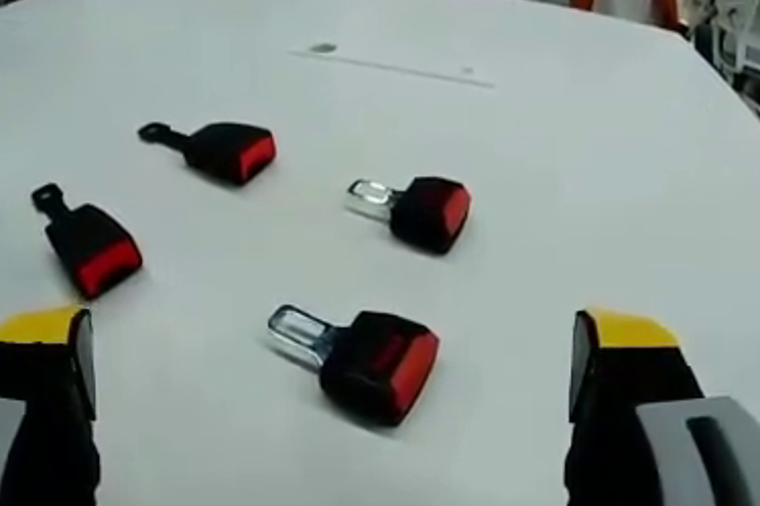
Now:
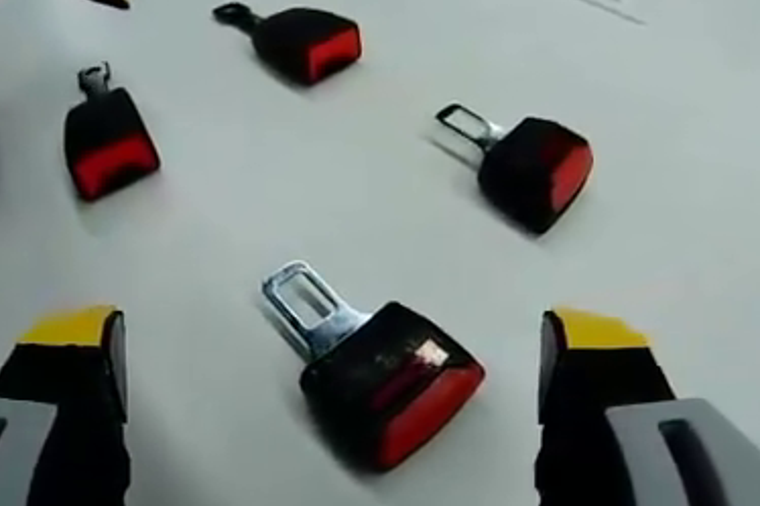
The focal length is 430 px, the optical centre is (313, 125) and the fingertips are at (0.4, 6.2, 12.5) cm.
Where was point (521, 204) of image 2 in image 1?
[424, 236]
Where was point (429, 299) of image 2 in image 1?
[385, 305]
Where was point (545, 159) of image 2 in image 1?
[436, 203]
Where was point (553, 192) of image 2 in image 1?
[447, 223]
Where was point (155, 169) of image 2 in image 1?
[139, 266]
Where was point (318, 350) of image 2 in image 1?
[321, 356]
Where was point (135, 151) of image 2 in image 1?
[124, 253]
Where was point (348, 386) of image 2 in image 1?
[351, 369]
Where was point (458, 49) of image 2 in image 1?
[348, 138]
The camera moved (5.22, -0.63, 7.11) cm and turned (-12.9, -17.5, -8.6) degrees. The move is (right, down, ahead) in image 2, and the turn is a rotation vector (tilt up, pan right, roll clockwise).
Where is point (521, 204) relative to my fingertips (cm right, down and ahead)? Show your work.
In image 1: (424, 236)
Lens distortion: too large to triangulate
Depth by eye ≈ 18.8 cm
Right of the camera ≈ 10.0 cm
Down from the camera ≈ 3.8 cm
From the fingertips = (right, down, depth) − fingertips = (10.0, 3.8, 18.8) − (0.4, 6.2, 12.5) = (9.6, -2.4, 6.3) cm
Between the fingers? no
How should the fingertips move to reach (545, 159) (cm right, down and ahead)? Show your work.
In image 1: (436, 203)
Lens distortion: too large to triangulate
Depth by eye ≈ 18.8 cm
Right of the camera ≈ 11.3 cm
Down from the camera ≈ 1.7 cm
From the fingertips = (right, down, depth) − fingertips = (11.3, 1.7, 18.8) − (0.4, 6.2, 12.5) = (10.9, -4.5, 6.3) cm
Between the fingers? no
